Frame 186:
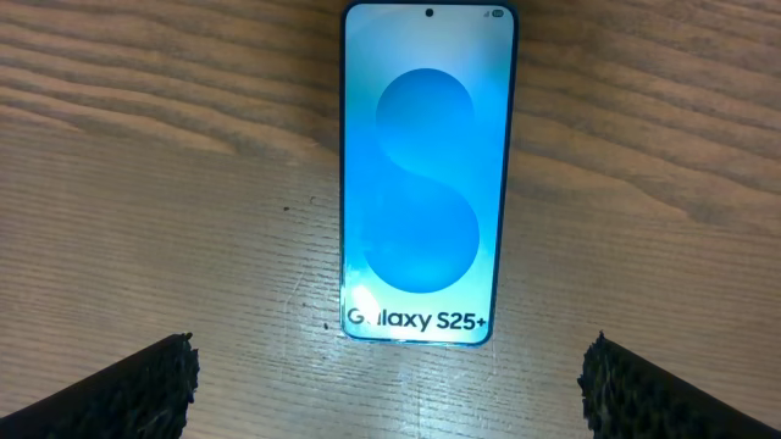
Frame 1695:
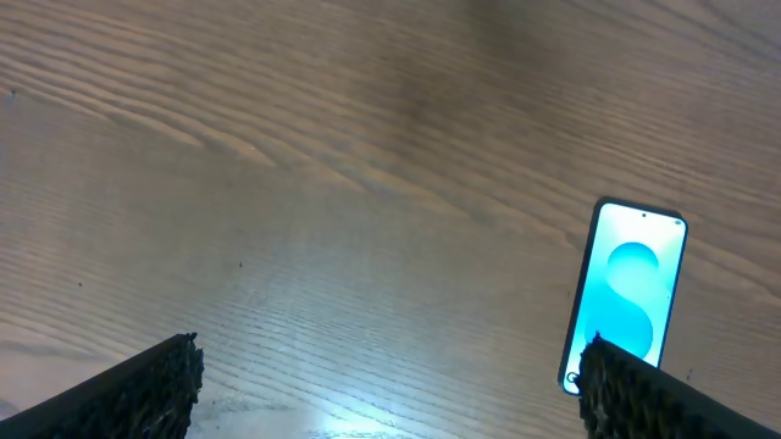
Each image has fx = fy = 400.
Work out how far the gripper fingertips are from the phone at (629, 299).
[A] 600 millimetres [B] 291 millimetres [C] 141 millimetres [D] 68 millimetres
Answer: [B]
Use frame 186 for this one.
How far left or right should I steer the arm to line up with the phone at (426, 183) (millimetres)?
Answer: 15 millimetres right
